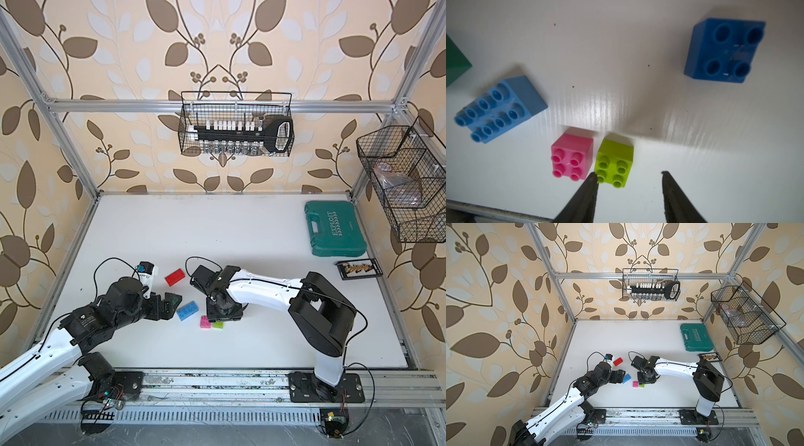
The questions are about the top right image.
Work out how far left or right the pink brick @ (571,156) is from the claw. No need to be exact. left 5 cm
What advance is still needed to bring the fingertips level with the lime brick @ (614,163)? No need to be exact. around 2 cm
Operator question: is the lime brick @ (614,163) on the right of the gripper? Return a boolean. false
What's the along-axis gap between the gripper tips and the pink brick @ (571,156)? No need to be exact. around 2 cm
